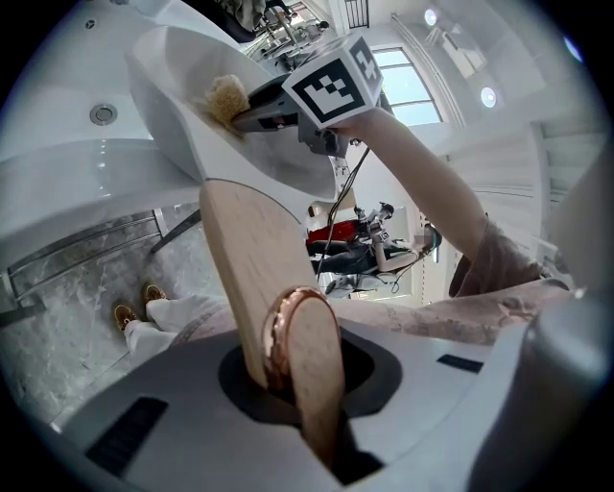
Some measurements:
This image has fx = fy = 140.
what depth is the spot at (312, 111) at
[a] 0.12 metres
[b] 0.37 metres
[c] 0.21 metres
Answer:
a
what depth is the spot at (295, 159) at
[a] 0.17 metres
[b] 0.25 metres
Answer:
b
what depth is the spot at (273, 140) at
[a] 0.83 metres
[b] 0.45 metres
[c] 0.13 metres
[d] 0.24 metres
Answer:
d
what depth is the spot at (393, 157) at
[a] 0.15 metres
[b] 0.33 metres
Answer:
a
